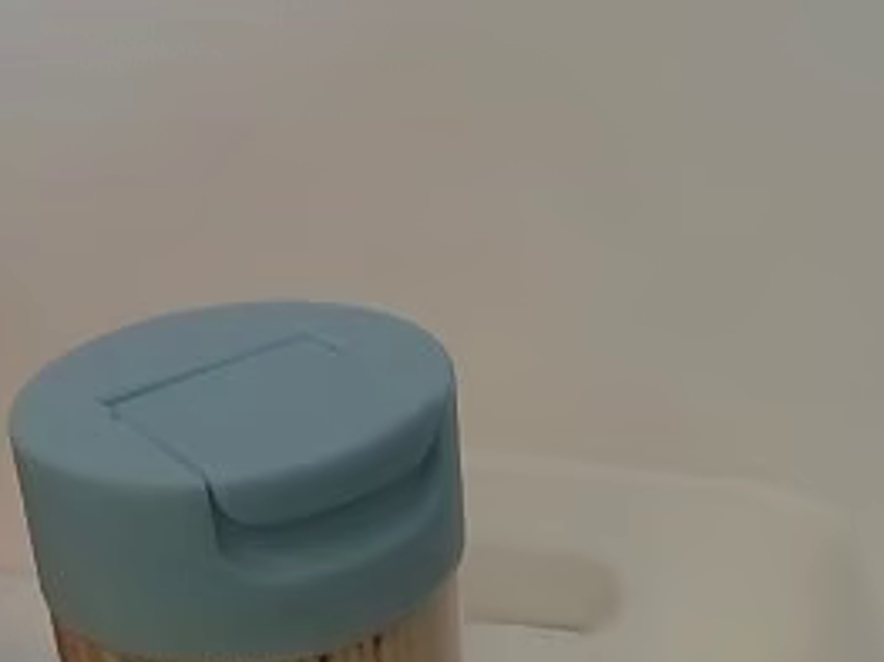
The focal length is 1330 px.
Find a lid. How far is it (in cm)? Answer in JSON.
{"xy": [236, 472], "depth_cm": 11.9}
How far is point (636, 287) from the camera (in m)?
0.443
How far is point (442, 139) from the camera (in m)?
0.436
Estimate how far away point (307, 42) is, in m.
0.433
